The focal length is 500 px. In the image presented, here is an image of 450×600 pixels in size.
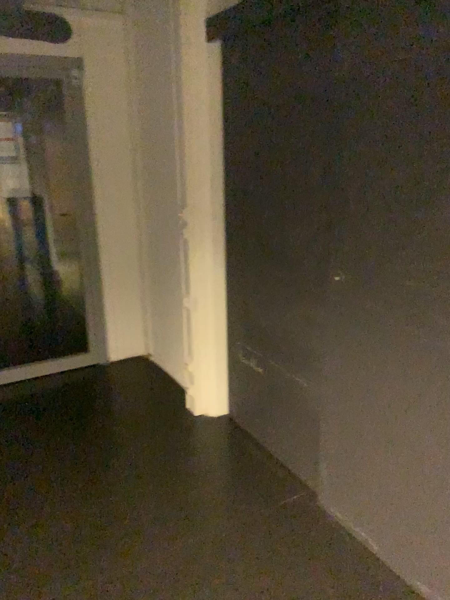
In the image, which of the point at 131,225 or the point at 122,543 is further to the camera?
the point at 131,225

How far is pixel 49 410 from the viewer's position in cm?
307

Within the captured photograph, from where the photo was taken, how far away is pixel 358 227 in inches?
68.2

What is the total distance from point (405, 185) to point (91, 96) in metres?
2.45

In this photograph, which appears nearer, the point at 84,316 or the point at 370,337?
the point at 370,337

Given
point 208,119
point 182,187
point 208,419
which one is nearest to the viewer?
point 208,119

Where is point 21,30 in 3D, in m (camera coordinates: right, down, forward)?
(-1.19, -1.55, 2.95)

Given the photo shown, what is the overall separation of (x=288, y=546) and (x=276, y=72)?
75.1 inches

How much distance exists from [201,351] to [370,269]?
136 cm

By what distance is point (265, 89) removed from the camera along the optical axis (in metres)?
2.14

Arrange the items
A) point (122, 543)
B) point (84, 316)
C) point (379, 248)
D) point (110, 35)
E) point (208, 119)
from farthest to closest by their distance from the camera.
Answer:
point (84, 316) > point (110, 35) > point (208, 119) > point (122, 543) > point (379, 248)

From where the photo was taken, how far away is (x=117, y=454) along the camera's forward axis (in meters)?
2.59

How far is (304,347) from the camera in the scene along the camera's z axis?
7.08 ft

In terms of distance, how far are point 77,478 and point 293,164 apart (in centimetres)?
176

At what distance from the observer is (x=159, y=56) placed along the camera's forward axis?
2.85 metres

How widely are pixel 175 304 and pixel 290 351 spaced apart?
110 cm

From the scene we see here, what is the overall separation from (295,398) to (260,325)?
1.32 feet

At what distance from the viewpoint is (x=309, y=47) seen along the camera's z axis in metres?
1.85

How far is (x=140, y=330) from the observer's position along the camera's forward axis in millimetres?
3807

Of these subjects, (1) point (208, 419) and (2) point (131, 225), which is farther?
(2) point (131, 225)

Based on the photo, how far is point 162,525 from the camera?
6.90 feet

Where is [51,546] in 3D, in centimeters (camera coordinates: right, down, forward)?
(-69, 101, 200)

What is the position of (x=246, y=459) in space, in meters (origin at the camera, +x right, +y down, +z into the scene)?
(0.11, 0.84, 2.54)
